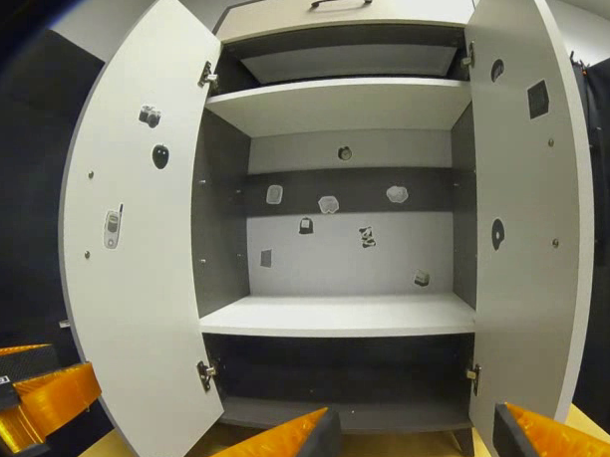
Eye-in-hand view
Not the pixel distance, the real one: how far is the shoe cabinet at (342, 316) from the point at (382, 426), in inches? 8.9 in.
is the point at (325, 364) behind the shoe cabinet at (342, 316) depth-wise Yes.
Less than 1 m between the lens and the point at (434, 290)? Yes.
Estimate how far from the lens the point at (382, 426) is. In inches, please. 16.3 in.
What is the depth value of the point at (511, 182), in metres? 0.282 m.
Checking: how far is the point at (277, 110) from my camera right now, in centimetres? 62.1 cm.
